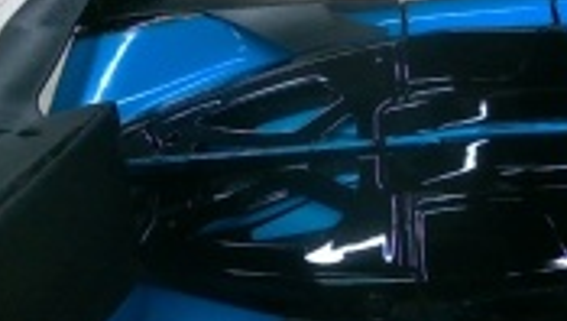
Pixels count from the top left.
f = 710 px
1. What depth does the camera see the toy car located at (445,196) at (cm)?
9.0
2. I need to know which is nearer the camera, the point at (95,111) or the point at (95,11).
point at (95,111)
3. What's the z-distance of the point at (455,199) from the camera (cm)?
9.0
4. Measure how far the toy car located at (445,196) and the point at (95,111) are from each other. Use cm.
4.3
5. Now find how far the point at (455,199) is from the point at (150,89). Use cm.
4.5
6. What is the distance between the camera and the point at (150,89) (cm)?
10.1
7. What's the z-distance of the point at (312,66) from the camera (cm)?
10.0
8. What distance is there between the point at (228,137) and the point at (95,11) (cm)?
2.8
